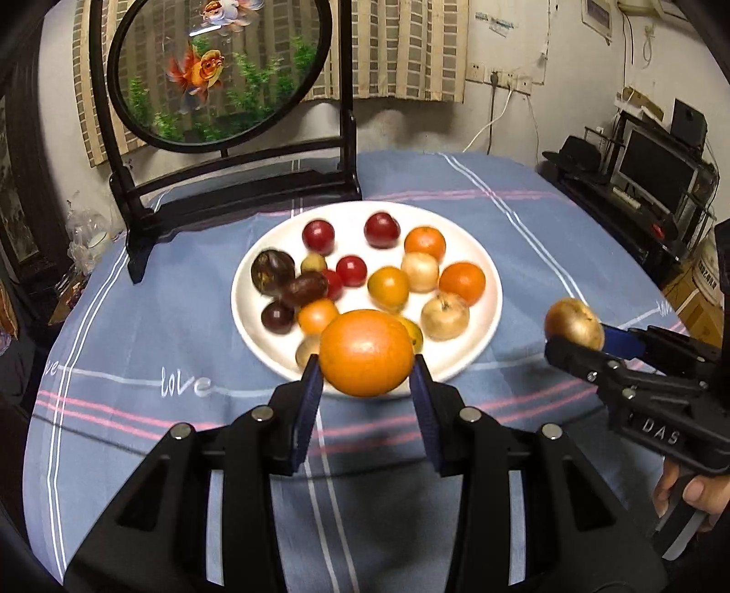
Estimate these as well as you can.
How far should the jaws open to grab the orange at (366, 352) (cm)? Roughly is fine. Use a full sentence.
Edge to edge, the orange at (366, 352) spans 4 centimetres.
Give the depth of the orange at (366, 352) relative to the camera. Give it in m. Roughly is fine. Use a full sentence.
Measured from the camera, the orange at (366, 352) is 0.10 metres away.
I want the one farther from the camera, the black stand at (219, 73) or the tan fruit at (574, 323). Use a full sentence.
Comparing the black stand at (219, 73) with the tan fruit at (574, 323), the object at greater depth is the black stand.
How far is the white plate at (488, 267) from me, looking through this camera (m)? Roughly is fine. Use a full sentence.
The white plate at (488, 267) is at a depth of 0.26 metres.
